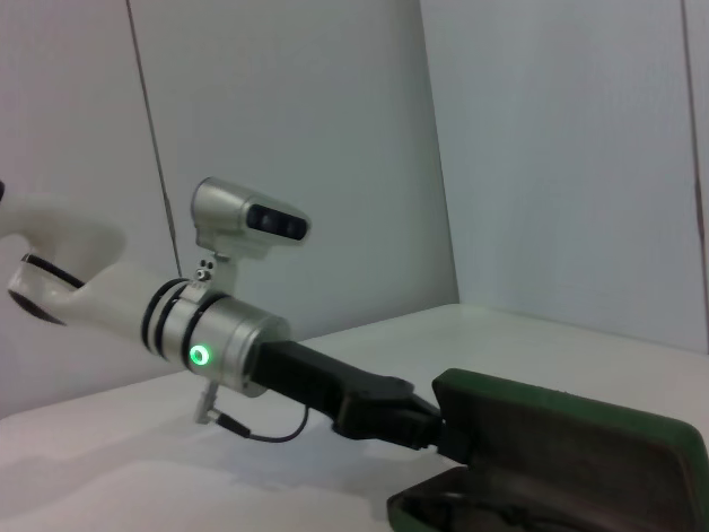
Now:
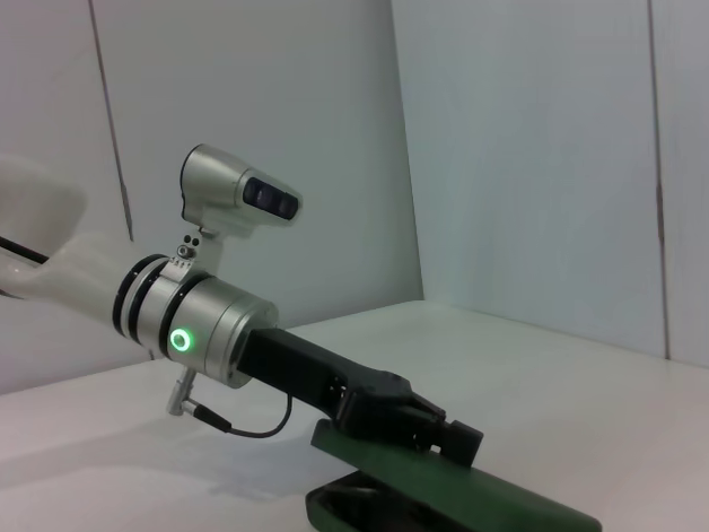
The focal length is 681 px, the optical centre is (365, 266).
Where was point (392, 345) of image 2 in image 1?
[429, 347]
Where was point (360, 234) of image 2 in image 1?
[394, 239]
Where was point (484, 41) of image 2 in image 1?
[516, 44]
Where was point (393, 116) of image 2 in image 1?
[424, 122]
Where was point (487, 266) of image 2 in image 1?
[522, 267]
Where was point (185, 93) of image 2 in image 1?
[223, 105]
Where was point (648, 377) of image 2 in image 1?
[691, 374]
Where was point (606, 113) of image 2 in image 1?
[642, 111]
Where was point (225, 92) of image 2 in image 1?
[261, 102]
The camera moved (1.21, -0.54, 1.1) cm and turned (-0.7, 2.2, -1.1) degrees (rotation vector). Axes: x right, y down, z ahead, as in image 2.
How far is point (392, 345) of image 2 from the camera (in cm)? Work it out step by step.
In image 1: (429, 347)
Lens distortion: small
Without the rotation = (429, 347) rotated by (0.7, -2.2, 1.1) degrees = (401, 339)
Parallax in x = 401 − 392 = 9 px, too small to triangulate
Estimated depth ≈ 76.6 cm
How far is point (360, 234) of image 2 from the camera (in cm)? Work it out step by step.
In image 1: (394, 239)
Lens distortion: small
Without the rotation = (394, 239) rotated by (0.7, -2.2, 1.1) degrees = (368, 231)
Parallax in x = 368 − 360 = 8 px, too small to triangulate
Estimated depth ≈ 92.9 cm
